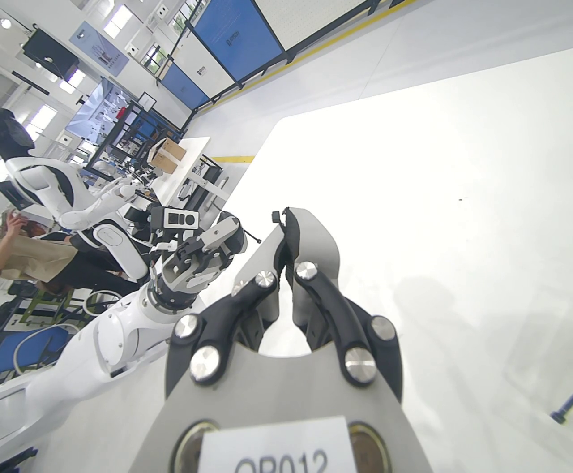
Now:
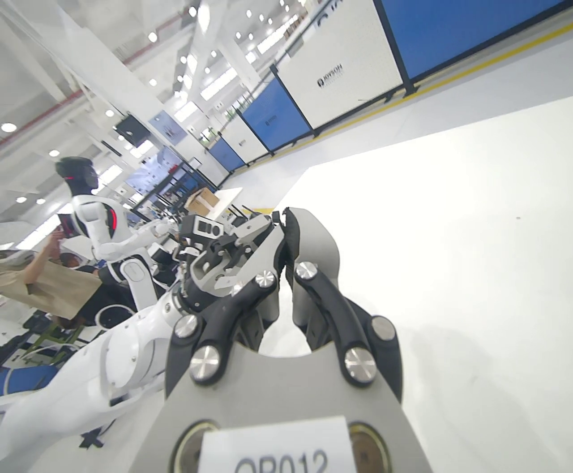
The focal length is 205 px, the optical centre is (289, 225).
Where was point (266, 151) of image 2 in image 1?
[232, 82]
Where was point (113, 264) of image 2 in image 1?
[83, 231]
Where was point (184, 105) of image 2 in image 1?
[112, 10]
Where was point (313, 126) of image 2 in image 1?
[285, 47]
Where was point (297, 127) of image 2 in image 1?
[265, 49]
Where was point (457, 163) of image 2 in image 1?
[425, 134]
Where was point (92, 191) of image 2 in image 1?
[29, 152]
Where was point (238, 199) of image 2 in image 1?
[208, 148]
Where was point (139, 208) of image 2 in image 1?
[94, 164]
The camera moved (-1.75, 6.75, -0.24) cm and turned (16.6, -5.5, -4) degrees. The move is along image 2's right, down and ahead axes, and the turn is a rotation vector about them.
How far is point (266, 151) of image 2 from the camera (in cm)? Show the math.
In image 1: (232, 82)
Lens distortion: small
With the camera's turn undone = (232, 82) rotated by (-16.6, 5.5, 4) degrees = (266, 157)
Shift in y = 157 - 151 = 6 px, too small to triangulate
Depth by eye: about 385.0 cm
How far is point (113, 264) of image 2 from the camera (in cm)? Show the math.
In image 1: (83, 231)
Lens distortion: too large to triangulate
Depth by eye: about 139.2 cm
